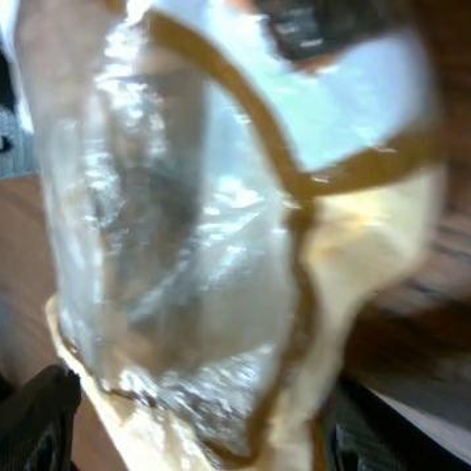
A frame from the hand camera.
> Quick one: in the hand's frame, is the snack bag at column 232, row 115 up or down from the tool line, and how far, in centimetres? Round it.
Up 6 cm.
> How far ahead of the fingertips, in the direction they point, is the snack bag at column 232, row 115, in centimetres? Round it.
Around 1 cm.
